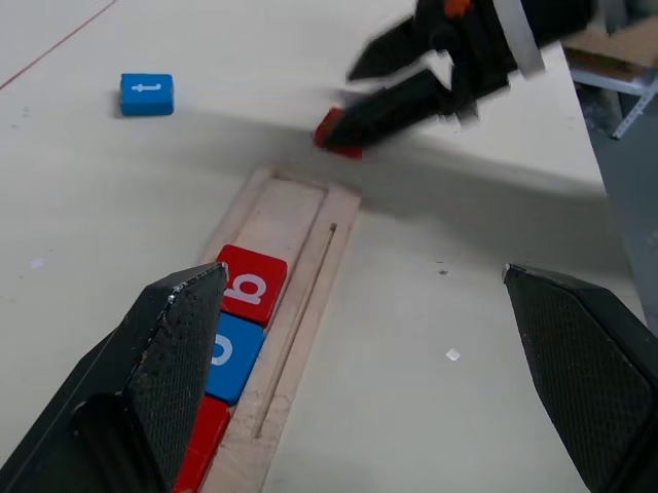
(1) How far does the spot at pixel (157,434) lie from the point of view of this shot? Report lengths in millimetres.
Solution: 65 millimetres
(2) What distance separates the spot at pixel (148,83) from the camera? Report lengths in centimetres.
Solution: 24.0 centimetres
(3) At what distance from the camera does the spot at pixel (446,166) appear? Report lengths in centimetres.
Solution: 24.2 centimetres
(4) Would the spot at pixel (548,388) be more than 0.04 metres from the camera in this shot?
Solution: yes
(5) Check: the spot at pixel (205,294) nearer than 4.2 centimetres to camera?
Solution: no
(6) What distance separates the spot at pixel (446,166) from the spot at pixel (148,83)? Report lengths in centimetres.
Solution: 18.5 centimetres
